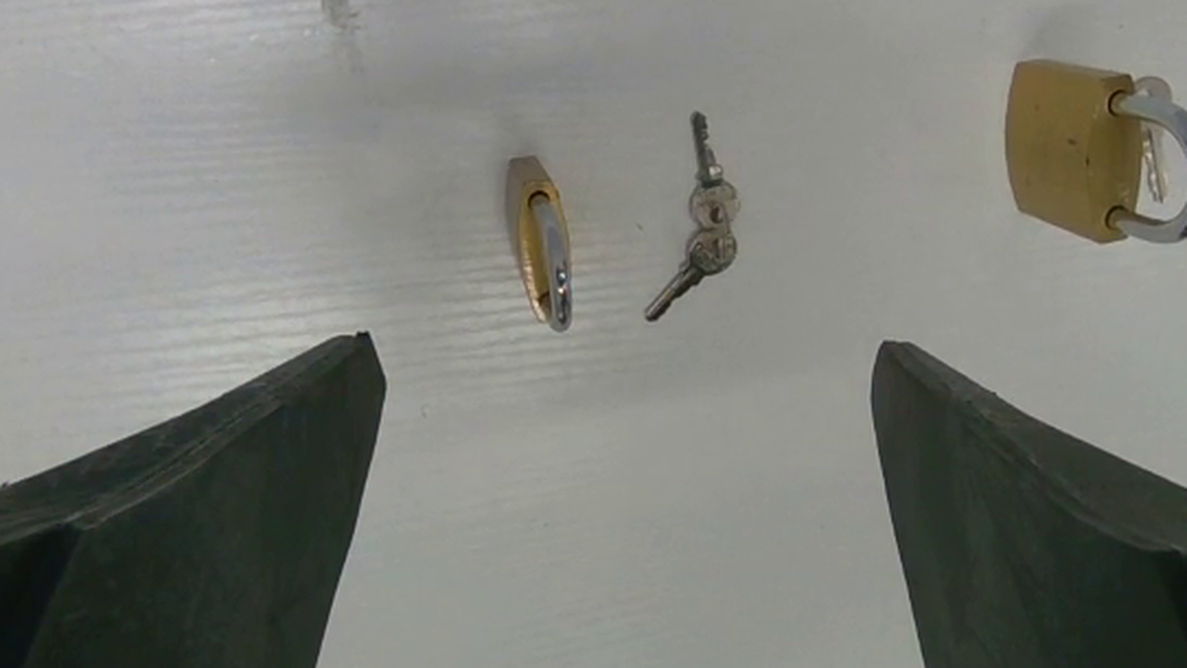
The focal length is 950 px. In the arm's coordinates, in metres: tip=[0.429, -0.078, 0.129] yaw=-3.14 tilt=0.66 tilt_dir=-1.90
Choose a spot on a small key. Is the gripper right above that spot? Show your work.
Small key: at (712, 244)
Where the gripper would land: (556, 224)
Gap right in the picture ≈ 0.050 m
Gap up in the picture ≈ -0.018 m
Picture right, in the arm's axes = (cos(yaw), sin(yaw)) = (cos(-3.14), sin(-3.14)) = (-1.000, -0.002)
Picture up, in the arm's axes = (-sin(yaw), cos(yaw)) = (0.002, -1.000)
Move = gap right × picture right + gap up × picture up = 0.050 × (-1.000, -0.002) + (-0.018) × (0.002, -1.000) = (-0.050, 0.018) m
New position = tip + move = (0.429, -0.078) + (-0.050, 0.018) = (0.379, -0.060) m
Distance to move = √((-0.050)² + 0.018²) = 0.053 m
Lined up (within 0.02 m)? 0.053 ≥ 0.02, so no
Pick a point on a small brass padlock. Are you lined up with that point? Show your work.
Small brass padlock: at (1080, 108)
Where the gripper would land: (556, 224)
Gap right in the picture ≈ 0.146 m
Gap up in the picture ≈ 0.023 m
Picture right, in the arm's axes = (cos(yaw), sin(yaw)) = (cos(-3.14), sin(-3.14)) = (-1.000, -0.002)
Picture up, in the arm's axes = (-sin(yaw), cos(yaw)) = (0.002, -1.000)
Move = gap right × picture right + gap up × picture up = 0.146 × (-1.000, -0.002) + 0.023 × (0.002, -1.000) = (-0.146, -0.023) m
New position = tip + move = (0.429, -0.078) + (-0.146, -0.023) = (0.283, -0.101) m
Distance to move = √((-0.146)² + (-0.023)²) = 0.148 m
Lined up (within 0.02 m)? 0.148 ≥ 0.02, so no
